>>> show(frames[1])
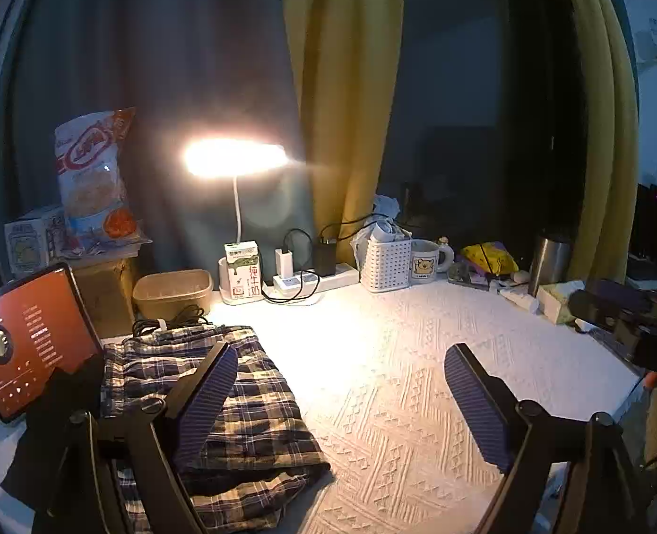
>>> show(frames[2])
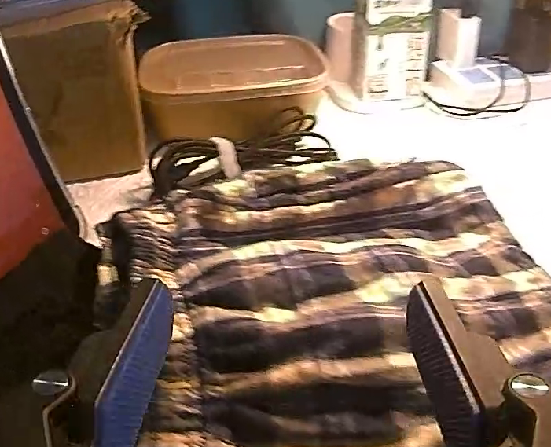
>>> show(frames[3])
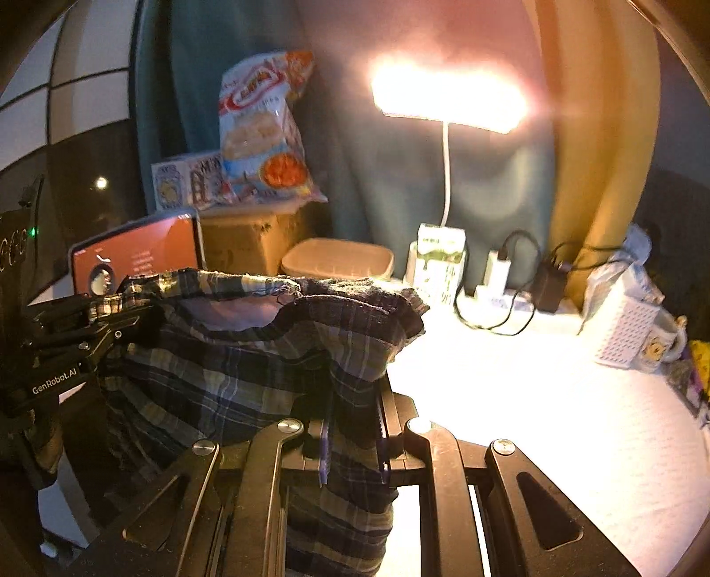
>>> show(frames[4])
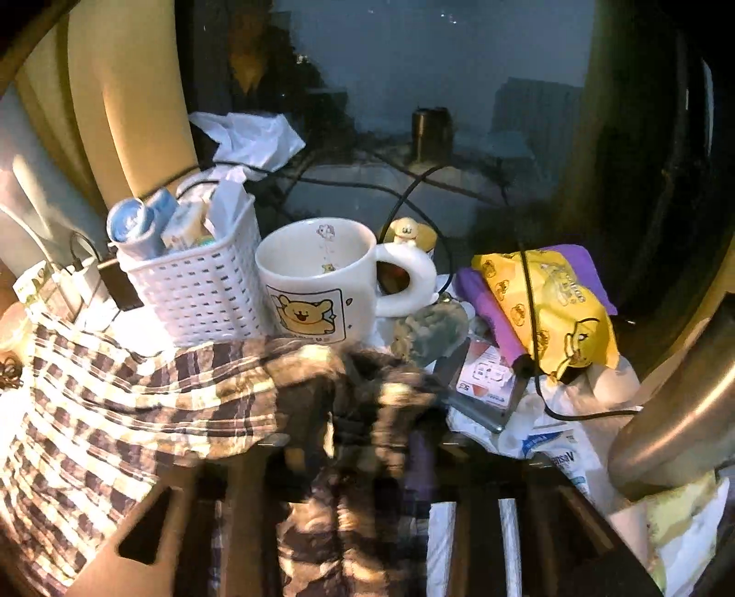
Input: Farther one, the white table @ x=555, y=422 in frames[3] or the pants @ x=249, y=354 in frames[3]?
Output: The white table
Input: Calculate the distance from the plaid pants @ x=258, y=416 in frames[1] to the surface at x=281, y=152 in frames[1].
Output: 15.6in
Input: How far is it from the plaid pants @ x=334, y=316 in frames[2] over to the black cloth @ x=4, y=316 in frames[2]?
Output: 6.8in
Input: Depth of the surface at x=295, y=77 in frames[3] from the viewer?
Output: 13.6in
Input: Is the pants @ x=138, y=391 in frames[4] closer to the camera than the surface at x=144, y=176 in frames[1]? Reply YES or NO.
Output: YES
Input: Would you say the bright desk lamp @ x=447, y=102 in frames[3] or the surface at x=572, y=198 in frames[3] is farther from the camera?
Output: The surface at x=572, y=198 in frames[3]
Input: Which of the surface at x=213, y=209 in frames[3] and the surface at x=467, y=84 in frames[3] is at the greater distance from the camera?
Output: The surface at x=213, y=209 in frames[3]
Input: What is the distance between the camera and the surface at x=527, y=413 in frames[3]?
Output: 9.3in
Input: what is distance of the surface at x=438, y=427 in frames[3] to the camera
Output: 3.0in
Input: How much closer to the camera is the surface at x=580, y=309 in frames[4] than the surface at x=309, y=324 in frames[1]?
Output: 13.7in
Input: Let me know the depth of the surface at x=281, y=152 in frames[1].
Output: 18.0in
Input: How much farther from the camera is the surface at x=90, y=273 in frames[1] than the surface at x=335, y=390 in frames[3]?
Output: 10.6in
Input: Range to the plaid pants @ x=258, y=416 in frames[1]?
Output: 11.0in
